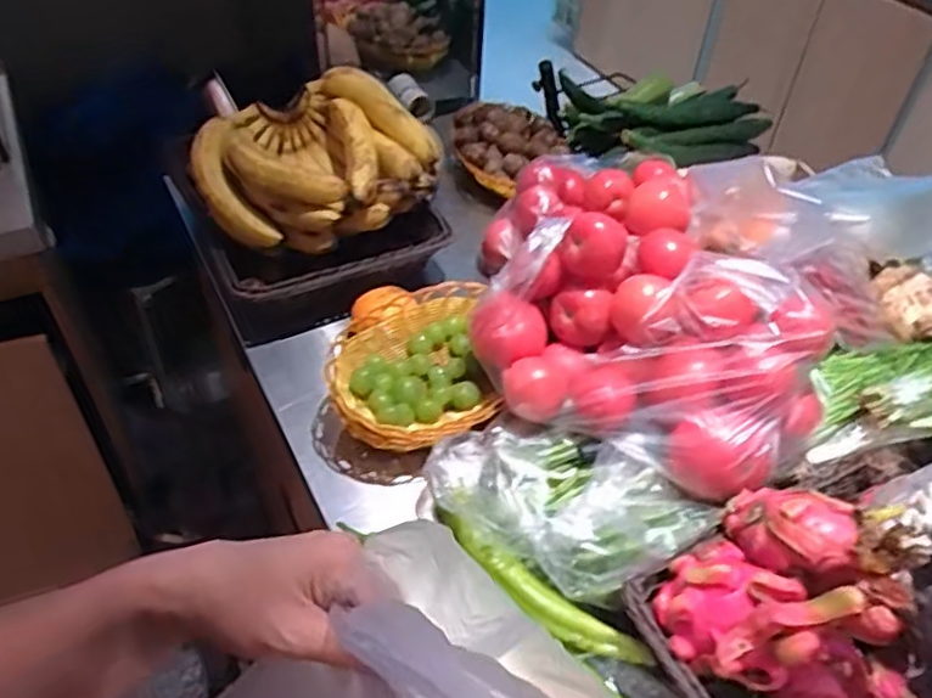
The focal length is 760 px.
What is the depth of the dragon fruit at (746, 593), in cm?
57.7
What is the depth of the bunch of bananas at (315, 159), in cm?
92.9
